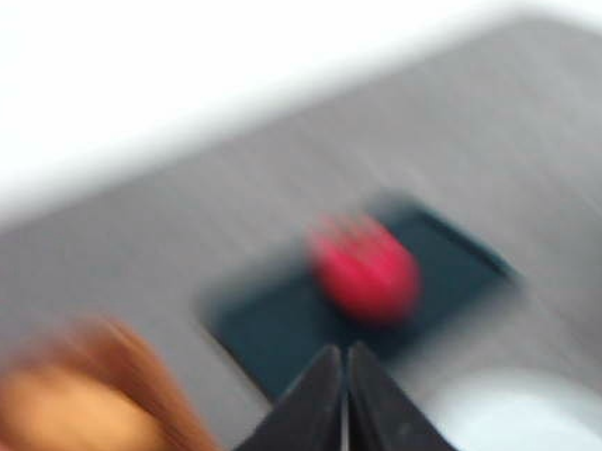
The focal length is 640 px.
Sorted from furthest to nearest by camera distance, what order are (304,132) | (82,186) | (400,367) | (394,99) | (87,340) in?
(394,99)
(304,132)
(82,186)
(400,367)
(87,340)

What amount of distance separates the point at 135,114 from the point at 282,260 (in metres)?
0.29

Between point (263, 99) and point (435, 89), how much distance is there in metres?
0.24

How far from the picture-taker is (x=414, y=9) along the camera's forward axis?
37.79 inches

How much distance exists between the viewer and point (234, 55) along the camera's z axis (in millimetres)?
821

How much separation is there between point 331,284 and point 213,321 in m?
0.11

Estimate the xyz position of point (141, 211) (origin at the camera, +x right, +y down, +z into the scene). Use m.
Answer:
(-0.170, -0.015, 0.698)

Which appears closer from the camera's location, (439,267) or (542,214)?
(439,267)

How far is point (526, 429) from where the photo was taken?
46.4 centimetres

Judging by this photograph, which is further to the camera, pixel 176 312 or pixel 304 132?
pixel 304 132

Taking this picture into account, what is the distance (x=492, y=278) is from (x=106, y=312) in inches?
13.86

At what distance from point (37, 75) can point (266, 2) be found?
0.29m

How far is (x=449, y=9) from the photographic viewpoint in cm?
100.3

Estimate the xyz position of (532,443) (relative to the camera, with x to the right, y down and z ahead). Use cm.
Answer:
(16.6, 15.7, 45.5)

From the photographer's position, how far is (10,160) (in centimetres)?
70.7

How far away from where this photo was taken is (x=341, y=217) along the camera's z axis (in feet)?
2.22

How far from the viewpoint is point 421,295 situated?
0.58 metres

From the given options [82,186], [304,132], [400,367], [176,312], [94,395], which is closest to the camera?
[94,395]

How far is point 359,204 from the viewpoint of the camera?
2.277 feet

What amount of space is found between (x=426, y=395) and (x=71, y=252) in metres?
0.38

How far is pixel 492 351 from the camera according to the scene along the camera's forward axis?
526 millimetres

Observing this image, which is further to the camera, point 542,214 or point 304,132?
point 304,132

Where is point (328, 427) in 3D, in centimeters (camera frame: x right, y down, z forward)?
(0.4, 3.0, 9.5)
